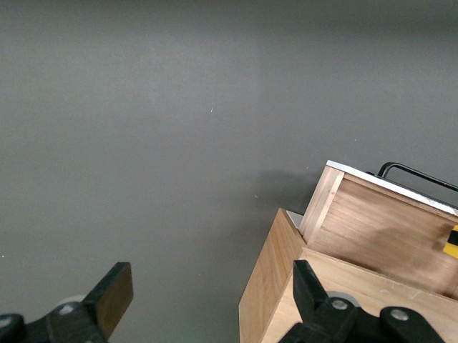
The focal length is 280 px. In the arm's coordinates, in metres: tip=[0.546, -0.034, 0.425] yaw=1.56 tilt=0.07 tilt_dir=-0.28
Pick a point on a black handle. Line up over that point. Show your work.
Black handle: at (385, 168)
Going straight down, the gripper lands at: (230, 172)
Gap right in the image ~ 0.251 m
Gap up in the image ~ 0.026 m
Image right, in the arm's axes = (cos(yaw), sin(yaw)) = (cos(1.56), sin(1.56)) = (0.011, 1.000)
Image up, in the arm's axes = (-sin(yaw), cos(yaw)) = (-1.000, 0.011)
Move = gap right * image right + gap up * image up = 0.251 * (0.011, 1.000) + 0.026 * (-1.000, 0.011) = (-0.023, 0.251) m
Goal = tip + move = (0.546, -0.034) + (-0.023, 0.251) = (0.523, 0.217) m
Length of the move = sqrt((-0.023)**2 + 0.251**2) = 0.252 m
Lined up before the move (within 0.02 m)? 0.252 >= 0.02, so no
